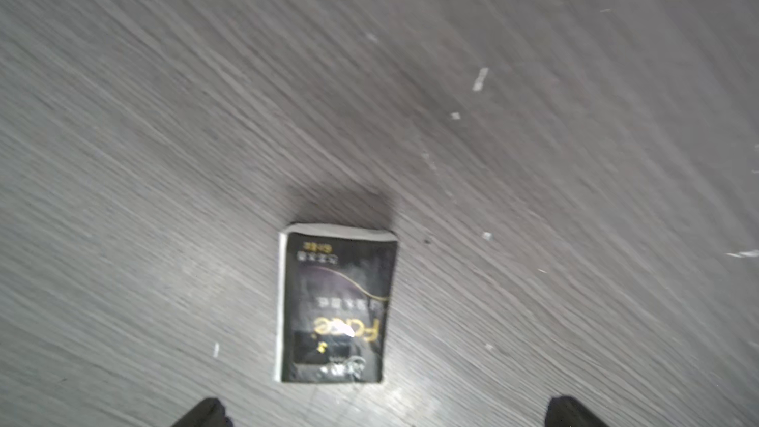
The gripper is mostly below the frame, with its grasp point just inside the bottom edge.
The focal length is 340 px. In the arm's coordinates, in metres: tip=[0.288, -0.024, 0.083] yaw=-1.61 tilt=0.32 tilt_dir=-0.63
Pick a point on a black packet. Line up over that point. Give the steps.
Black packet: at (337, 306)
Spot straight below the gripper: (359, 331)
Gap right in the image ≈ -0.008 m
Gap up in the image ≈ 0.011 m
Image right, in the arm's axes = (cos(yaw), sin(yaw)) = (cos(-1.61), sin(-1.61)) = (-0.039, -0.999)
Image up, in the arm's axes = (-sin(yaw), cos(yaw)) = (0.999, -0.039)
Move = gap right × image right + gap up × image up = -0.008 × (-0.039, -0.999) + 0.011 × (0.999, -0.039) = (0.011, 0.008) m
New position = tip + move = (0.288, -0.024) + (0.011, 0.008) = (0.299, -0.016) m
Length of the move = √(0.011² + 0.008²) = 0.014 m
Lined up already (within 0.02 m)? 0.014 < 0.02, so yes
